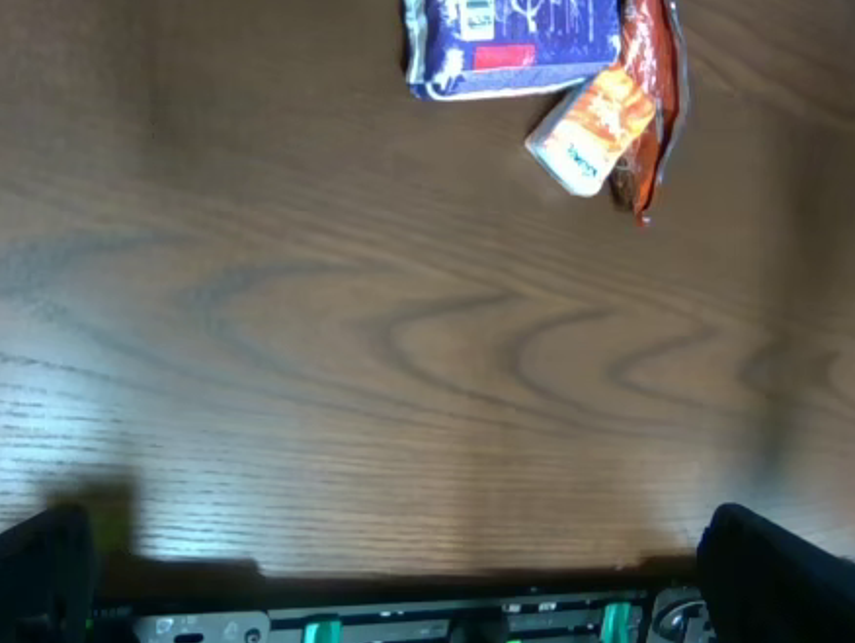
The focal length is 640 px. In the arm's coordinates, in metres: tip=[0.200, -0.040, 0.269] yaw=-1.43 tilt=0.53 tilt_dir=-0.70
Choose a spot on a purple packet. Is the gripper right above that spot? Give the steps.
Purple packet: at (514, 20)
Spot straight below the gripper: (188, 321)
Offset right in the image ≈ 0.168 m
Offset up in the image ≈ 0.167 m
Image right, in the arm's axes = (cos(yaw), sin(yaw)) = (cos(-1.43), sin(-1.43)) = (0.140, -0.990)
Image up, in the arm's axes = (-sin(yaw), cos(yaw)) = (0.990, 0.140)
Move = offset right × image right + offset up × image up = 0.168 × (0.140, -0.990) + 0.167 × (0.990, 0.140) = (0.189, -0.143) m
Target = tip + move = (0.200, -0.040) + (0.189, -0.143) = (0.389, -0.183) m
Length of the move = √(0.189² + (-0.143)²) = 0.237 m
Lined up (within 0.02 m)? 0.237 ≥ 0.02, so no
